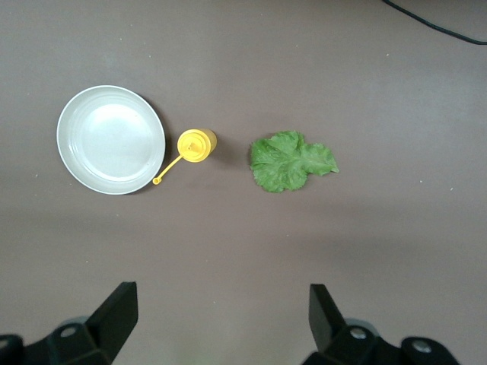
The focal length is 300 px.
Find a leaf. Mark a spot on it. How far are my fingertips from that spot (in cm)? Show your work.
Where the fingertips would meet: at (226, 290), depth ≈ 16.4 cm
Leaf: at (283, 160), depth ≈ 55.6 cm
Ahead = object depth − fingertip depth = 55.6 − 16.4 = 39.2 cm
Right of the fingertips ≈ 8.2 cm
Down from the fingertips ≈ -10.5 cm
Total distance = √(ahead² + right² + down²) = √(39.2² + 8.2² + (-10.5)²) = 41.4 cm
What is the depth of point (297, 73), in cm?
53.6
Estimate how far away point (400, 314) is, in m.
0.628
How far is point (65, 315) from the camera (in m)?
0.630
